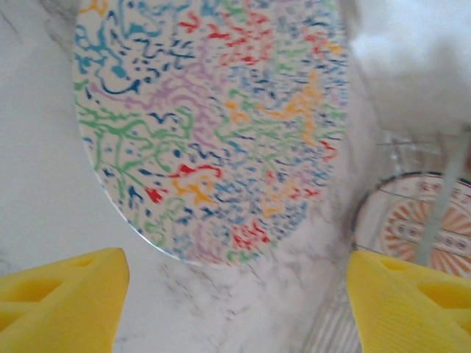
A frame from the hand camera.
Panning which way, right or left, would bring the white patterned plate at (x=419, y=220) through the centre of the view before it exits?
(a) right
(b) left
a

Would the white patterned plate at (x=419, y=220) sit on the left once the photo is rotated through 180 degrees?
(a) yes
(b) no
a

